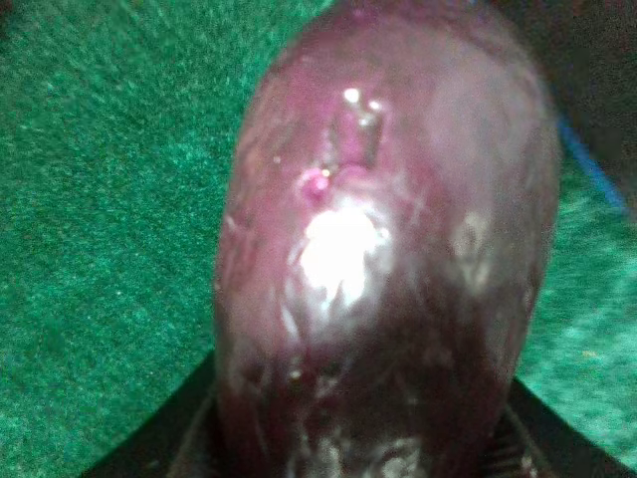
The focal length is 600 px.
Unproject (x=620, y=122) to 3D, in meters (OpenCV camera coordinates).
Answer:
(0.100, -0.037, 0.202)

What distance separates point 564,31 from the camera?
0.191m

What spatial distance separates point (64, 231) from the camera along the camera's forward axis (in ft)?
0.755

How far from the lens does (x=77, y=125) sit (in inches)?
8.39

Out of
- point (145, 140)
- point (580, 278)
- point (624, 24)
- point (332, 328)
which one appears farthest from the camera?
point (580, 278)

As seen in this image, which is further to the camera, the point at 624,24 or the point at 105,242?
the point at 105,242

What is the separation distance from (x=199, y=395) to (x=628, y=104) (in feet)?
0.571

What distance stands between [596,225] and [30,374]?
0.238 metres

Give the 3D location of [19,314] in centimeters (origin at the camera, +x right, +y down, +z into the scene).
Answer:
(-12.0, 3.1, 24.5)

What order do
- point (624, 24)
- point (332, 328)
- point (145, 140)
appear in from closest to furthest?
point (332, 328), point (624, 24), point (145, 140)

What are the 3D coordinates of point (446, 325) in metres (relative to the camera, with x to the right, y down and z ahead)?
(0.016, 0.011, 0.074)

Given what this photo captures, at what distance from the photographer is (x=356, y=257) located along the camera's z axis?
71 mm

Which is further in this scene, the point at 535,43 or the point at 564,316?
the point at 564,316

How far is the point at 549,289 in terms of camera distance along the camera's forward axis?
0.245m

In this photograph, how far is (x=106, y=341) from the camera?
25.1cm

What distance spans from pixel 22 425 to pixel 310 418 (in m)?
0.240

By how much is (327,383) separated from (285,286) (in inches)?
0.51

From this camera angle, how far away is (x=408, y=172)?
72 millimetres

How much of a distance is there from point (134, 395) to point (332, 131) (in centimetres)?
22.2

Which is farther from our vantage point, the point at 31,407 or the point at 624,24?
the point at 31,407

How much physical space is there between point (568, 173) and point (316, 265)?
7.04 inches

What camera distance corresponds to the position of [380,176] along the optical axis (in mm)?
72

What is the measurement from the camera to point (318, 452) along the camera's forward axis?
0.076m
